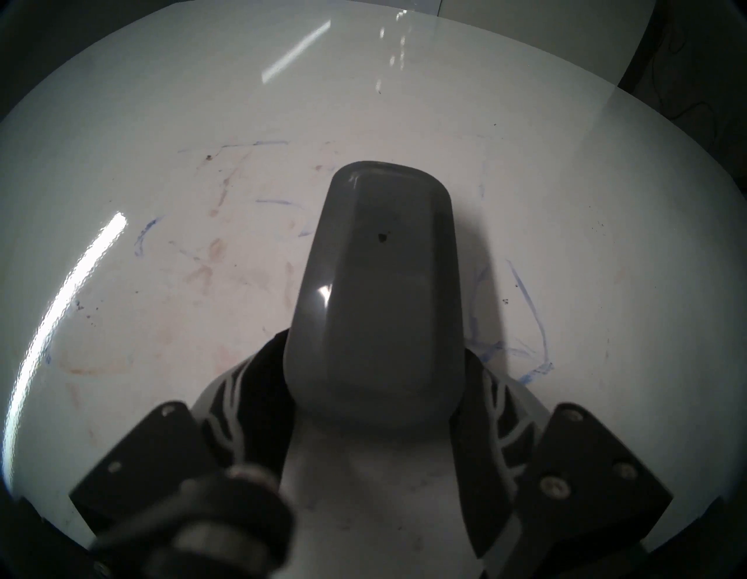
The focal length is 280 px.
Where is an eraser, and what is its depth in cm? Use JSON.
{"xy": [375, 283], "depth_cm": 9.9}
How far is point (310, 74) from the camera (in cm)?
24.2
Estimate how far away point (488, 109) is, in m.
0.250
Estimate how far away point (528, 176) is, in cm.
19.8
